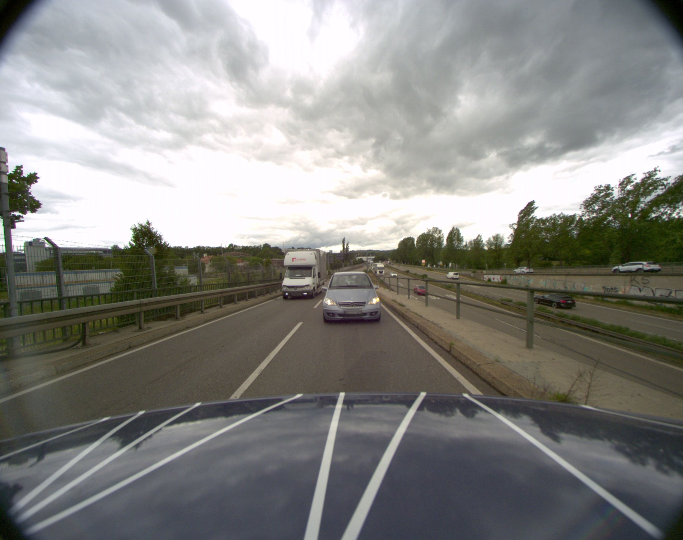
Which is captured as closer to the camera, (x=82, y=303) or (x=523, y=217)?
(x=82, y=303)

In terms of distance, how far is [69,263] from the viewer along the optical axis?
17.8ft

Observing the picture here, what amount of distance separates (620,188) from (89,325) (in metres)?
70.7

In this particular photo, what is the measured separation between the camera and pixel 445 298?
36968mm

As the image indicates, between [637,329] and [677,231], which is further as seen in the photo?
[677,231]

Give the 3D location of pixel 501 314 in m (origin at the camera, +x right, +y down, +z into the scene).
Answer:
(17.63, 4.59, 26.64)

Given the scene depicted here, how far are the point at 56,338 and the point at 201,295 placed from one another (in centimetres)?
500

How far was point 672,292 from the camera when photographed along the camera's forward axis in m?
25.3

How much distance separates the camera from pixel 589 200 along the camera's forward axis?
4652 centimetres

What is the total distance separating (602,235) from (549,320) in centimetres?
3255

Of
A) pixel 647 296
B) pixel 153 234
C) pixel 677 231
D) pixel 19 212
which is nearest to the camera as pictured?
pixel 19 212

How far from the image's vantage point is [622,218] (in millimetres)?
39236

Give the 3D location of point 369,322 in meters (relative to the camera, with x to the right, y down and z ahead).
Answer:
(0.77, 1.48, 7.06)

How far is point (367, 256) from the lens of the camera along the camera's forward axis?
6912 centimetres

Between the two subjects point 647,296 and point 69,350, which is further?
point 647,296

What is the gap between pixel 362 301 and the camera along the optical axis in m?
7.18

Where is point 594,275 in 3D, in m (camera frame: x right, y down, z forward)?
(34.93, 0.34, 33.28)

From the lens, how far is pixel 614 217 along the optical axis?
40578 mm

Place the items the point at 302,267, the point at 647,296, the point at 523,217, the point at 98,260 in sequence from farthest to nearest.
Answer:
1. the point at 523,217
2. the point at 647,296
3. the point at 302,267
4. the point at 98,260

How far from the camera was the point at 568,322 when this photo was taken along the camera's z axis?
21.2 meters

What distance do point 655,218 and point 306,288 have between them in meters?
58.3

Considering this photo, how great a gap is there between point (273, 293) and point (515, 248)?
66.4 meters

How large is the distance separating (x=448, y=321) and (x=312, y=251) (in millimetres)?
10773
